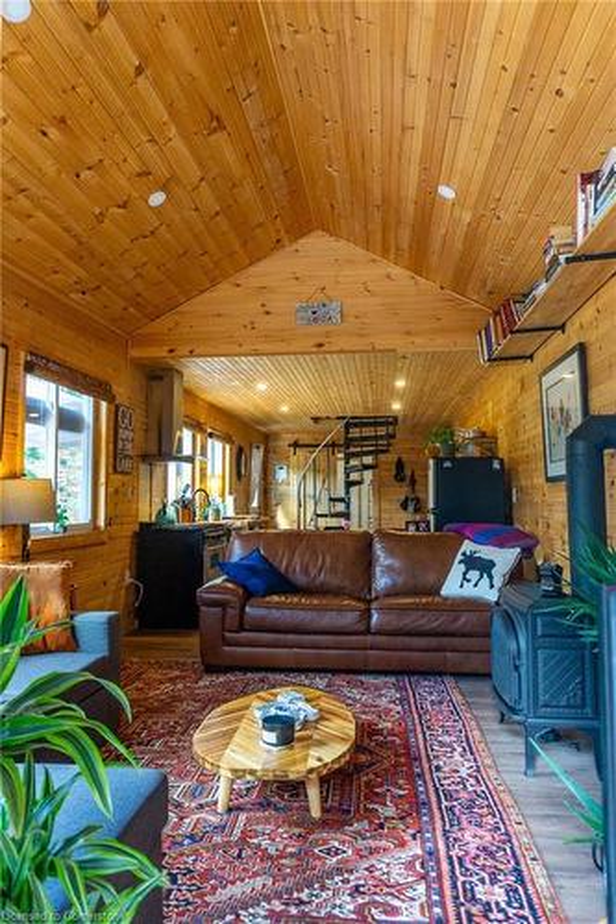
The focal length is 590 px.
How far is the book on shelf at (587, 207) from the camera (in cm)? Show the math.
Edge pixels: (584, 172), (580, 244)
True span ≈ 30.2 cm
Apparent span = √((584 − 580)² + (244 − 172)²) = 72 px
Depth = focal length × true span ÷ apparent span = 590 × 30.2 ÷ 72 = 247.5 cm
